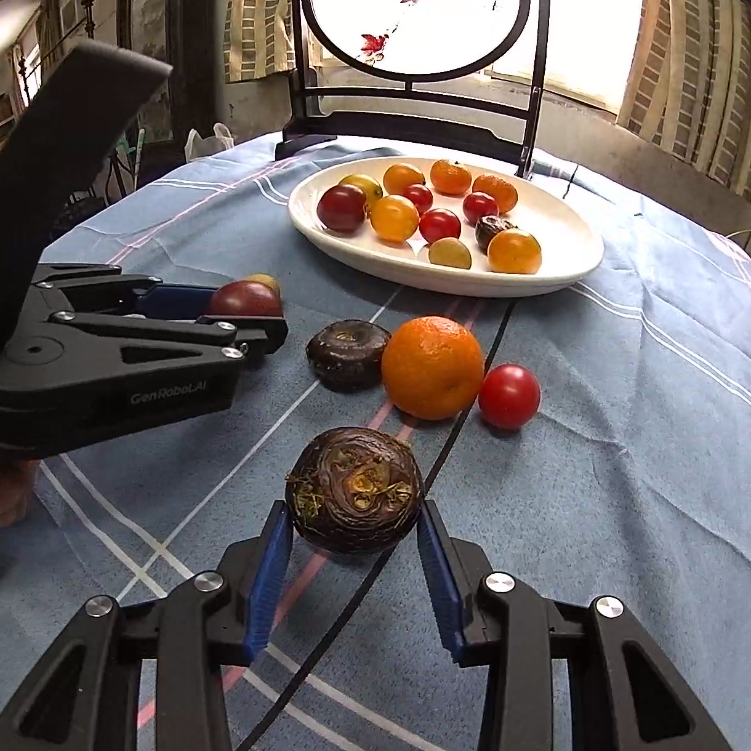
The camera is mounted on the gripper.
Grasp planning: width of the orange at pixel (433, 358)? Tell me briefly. 44 mm wide.
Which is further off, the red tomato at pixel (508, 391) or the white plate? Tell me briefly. The farther one is the white plate.
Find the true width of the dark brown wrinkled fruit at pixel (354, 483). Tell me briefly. 42 mm
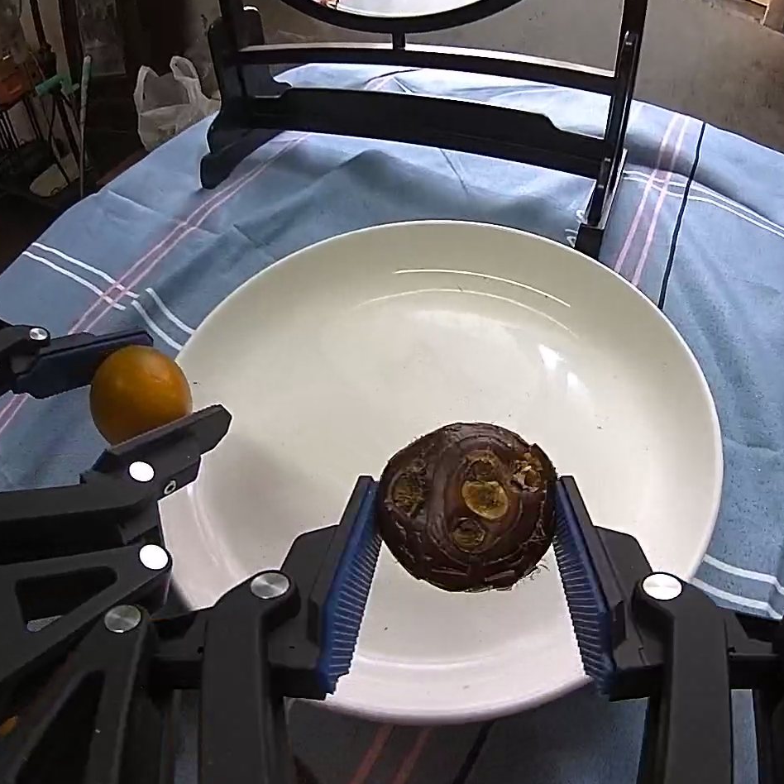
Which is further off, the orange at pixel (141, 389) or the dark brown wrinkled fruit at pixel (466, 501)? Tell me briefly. The farther one is the orange.
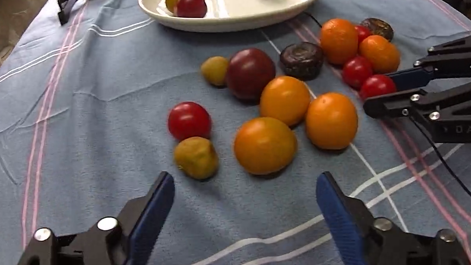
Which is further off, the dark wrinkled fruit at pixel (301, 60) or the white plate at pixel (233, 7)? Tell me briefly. The farther one is the white plate.
